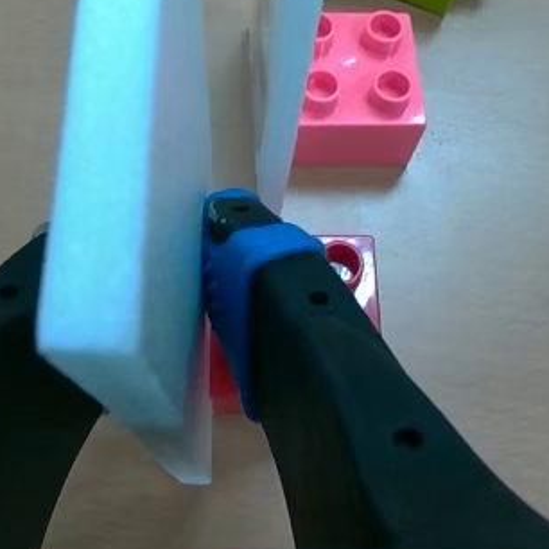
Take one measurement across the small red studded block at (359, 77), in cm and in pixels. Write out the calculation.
Physical size ≈ 3.6 cm
Opposite edges: (359, 13), (359, 164)
Size in the image = 164 - 13 = 151 px
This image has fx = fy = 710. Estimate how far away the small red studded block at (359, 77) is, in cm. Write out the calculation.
Depth = focal length · physical size / size in the image = 710 · 3.6 / 151 = 16.9 cm
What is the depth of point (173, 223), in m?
0.081
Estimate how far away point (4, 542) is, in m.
0.085
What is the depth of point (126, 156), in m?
0.064
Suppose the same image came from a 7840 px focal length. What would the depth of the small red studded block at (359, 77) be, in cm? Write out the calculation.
Depth = focal length · physical size / size in the image = 7840 · 3.6 / 151 = 186.9 cm
